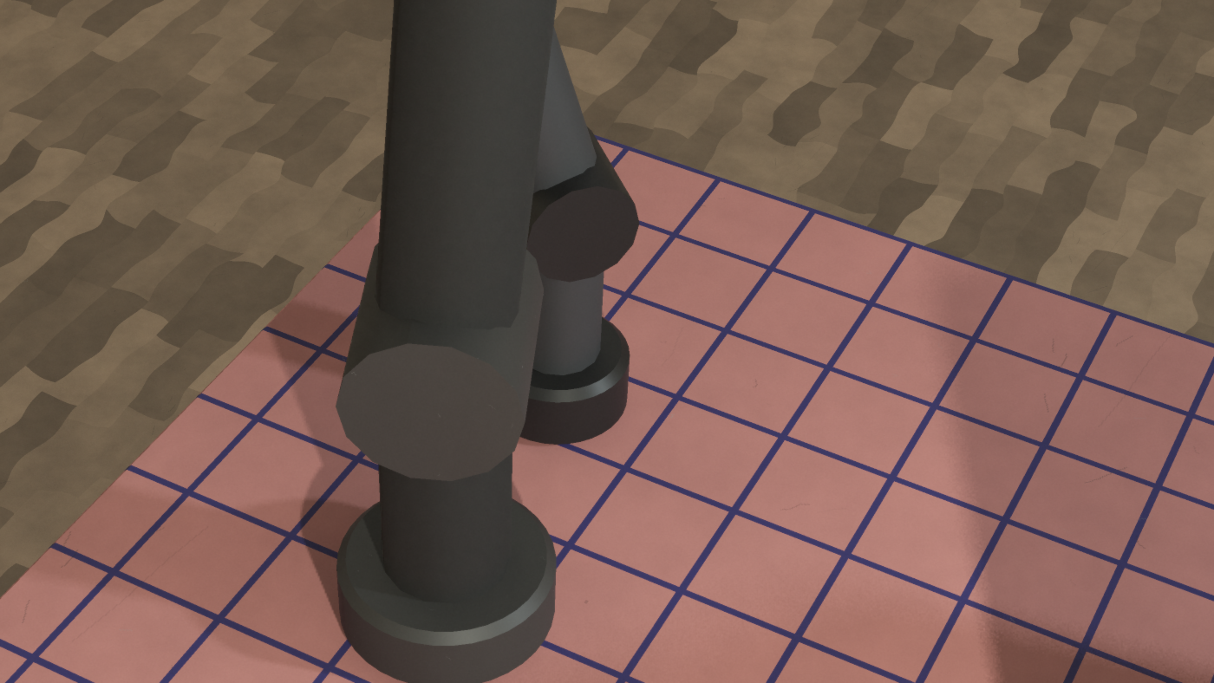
(1) Which one is more in the foreground, point (273, 570) or point (492, 49)?
Solution: Point (492, 49)
(2) the depth at point (381, 3)?
Solution: 257.6 cm
(3) Please tell me the depth of point (488, 62) as seen from the camera.
Solution: 72.5 cm
(4) Tell me the distance from the camera to point (377, 146).
Solution: 236.6 cm
(5) How far is point (273, 570) to point (544, 263)?
Solution: 18.0 cm
(6) What's the distance from my viewpoint to point (547, 176)?
Solution: 93.2 cm
(7) Point (544, 263) — depth?
Solution: 95.1 cm
